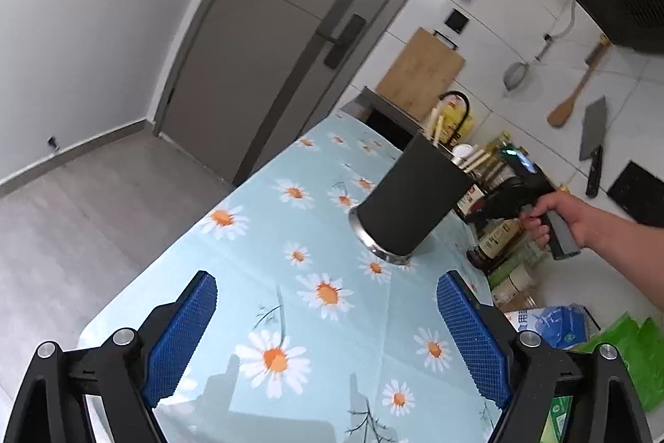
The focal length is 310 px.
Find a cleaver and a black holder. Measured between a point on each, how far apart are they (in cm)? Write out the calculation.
Cleaver: pixel (590, 138), depth ≈ 52.4 cm
Black holder: pixel (423, 186), depth ≈ 38.3 cm
Offset in the image plane ≈ 50.7 cm
Depth offset = 52.4 − 38.3 = 14.1 cm
Total distance = √(offset in the image plane² + depth offset²) = √(50.7² + 14.1²) = 52.6 cm
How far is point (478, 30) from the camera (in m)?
1.127
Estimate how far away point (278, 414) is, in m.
0.183
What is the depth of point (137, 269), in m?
1.054
